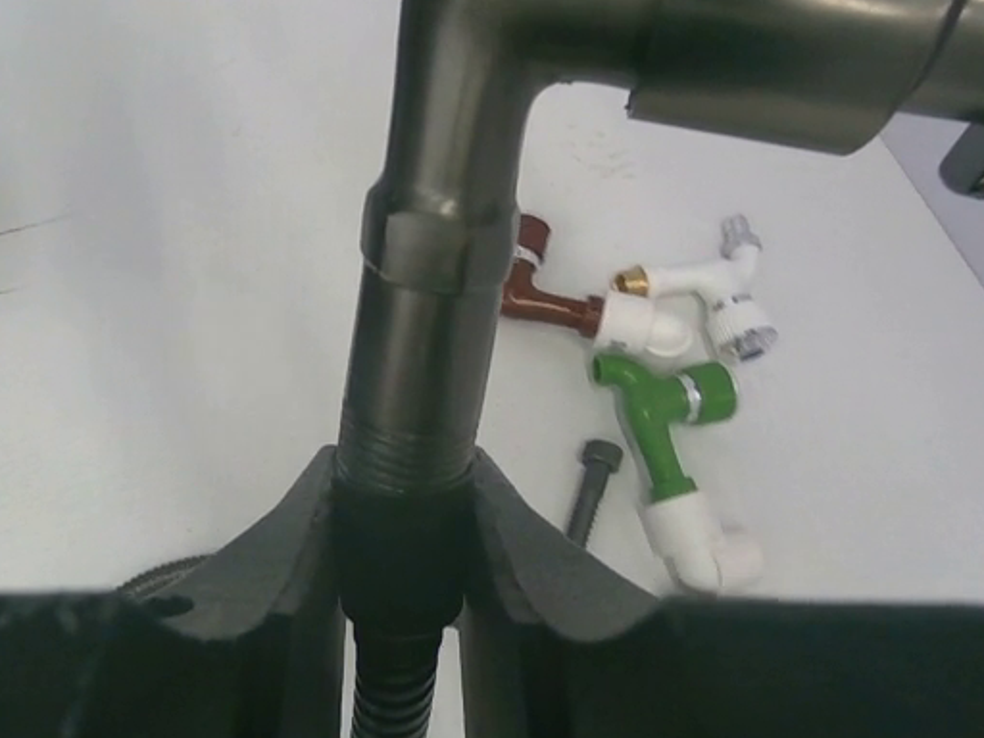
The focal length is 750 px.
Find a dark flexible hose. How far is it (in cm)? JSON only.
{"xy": [394, 688], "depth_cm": 11.8}
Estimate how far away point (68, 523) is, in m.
0.41
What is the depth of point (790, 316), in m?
0.51
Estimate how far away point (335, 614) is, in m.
0.11
